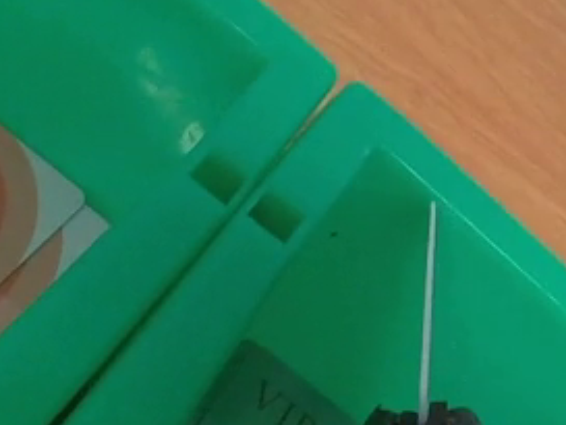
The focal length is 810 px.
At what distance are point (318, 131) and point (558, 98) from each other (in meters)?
0.214

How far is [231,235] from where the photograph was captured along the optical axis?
111mm

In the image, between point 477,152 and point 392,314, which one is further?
point 477,152

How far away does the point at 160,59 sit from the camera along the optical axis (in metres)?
0.143

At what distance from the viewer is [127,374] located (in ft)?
0.314

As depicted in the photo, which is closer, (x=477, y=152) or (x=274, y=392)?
(x=274, y=392)

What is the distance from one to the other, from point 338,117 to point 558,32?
24.1cm

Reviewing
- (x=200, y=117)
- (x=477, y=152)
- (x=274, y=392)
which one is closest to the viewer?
(x=200, y=117)

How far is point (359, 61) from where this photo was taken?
26.5 cm

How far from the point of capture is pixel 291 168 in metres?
0.121

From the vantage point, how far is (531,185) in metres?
0.276

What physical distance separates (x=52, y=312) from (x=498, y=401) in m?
0.095

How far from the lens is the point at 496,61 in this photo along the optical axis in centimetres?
30.3

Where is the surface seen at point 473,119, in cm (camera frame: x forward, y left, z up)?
(27.8, -6.7, 3.3)

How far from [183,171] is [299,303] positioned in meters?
0.059

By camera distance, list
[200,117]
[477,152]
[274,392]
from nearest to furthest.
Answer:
[200,117]
[274,392]
[477,152]

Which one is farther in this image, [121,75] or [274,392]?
[274,392]

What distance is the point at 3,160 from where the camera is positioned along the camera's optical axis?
173mm

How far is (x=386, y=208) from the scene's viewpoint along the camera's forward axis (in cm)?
13.9

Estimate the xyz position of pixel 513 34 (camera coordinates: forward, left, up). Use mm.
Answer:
(319, -94, 73)

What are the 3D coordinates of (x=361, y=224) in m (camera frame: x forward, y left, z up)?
(0.144, -0.014, -0.002)
